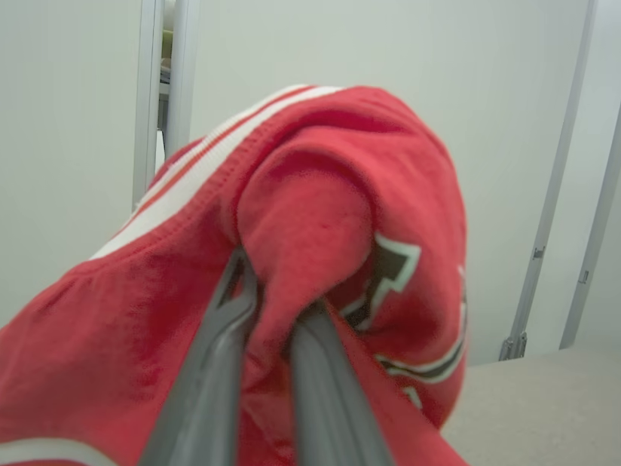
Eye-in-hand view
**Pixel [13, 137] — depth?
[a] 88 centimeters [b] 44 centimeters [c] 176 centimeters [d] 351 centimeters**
[b] 44 centimeters

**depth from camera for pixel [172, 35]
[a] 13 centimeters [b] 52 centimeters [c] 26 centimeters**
[b] 52 centimeters

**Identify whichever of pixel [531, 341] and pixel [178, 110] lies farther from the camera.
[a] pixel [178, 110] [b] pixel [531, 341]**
[b] pixel [531, 341]

